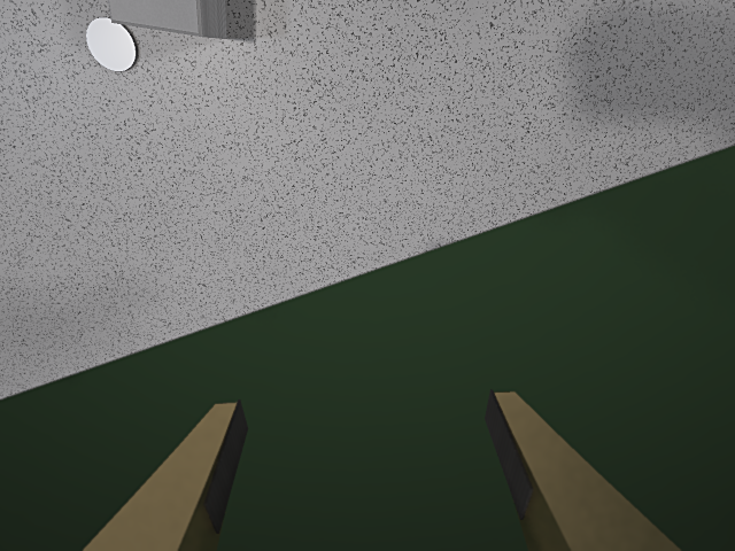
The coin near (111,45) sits 0.19 m from the camera.
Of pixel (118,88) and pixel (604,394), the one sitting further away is pixel (604,394).
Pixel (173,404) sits 1.27 m from the camera.
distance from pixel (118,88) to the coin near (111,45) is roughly 0.02 m
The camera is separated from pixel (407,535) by 1.71 m.
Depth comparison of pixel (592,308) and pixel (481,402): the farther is pixel (481,402).
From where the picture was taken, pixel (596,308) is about 1.09 m away.
